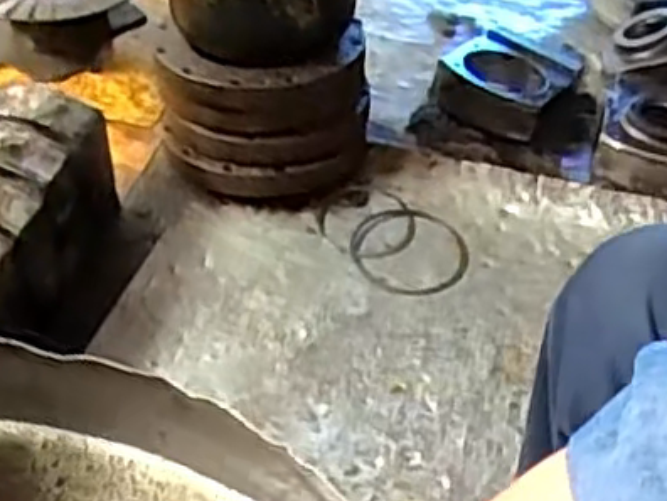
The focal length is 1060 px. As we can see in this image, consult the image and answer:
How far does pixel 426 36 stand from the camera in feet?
5.44

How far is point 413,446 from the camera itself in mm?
1066

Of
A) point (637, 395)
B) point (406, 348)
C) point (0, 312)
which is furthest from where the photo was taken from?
point (406, 348)

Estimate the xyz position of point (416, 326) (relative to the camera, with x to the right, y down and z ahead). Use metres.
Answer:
(0.094, 0.085, 1.187)

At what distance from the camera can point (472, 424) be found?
43.13 inches

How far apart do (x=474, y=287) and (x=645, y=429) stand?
91.0cm

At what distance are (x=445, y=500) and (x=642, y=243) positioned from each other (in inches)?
21.77

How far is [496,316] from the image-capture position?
1216 millimetres

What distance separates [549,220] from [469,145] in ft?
0.56

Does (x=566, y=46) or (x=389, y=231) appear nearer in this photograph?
(x=389, y=231)

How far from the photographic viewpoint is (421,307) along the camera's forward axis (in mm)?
1206

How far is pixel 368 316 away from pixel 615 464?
0.86 meters

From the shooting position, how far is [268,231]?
4.175ft

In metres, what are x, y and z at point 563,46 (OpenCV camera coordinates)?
(0.367, -0.325, 1.659)

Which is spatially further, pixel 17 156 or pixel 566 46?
pixel 566 46

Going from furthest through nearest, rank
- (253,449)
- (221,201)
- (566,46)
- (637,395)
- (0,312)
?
(566,46)
(221,201)
(0,312)
(253,449)
(637,395)

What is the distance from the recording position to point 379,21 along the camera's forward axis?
5.476 ft

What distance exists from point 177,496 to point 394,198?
0.73 metres

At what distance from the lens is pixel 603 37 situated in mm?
1672

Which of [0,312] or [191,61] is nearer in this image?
[0,312]

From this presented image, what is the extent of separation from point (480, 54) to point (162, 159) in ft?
1.55

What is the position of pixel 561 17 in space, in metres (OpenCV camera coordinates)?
(0.378, -0.386, 1.721)

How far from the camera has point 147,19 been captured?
160.9cm
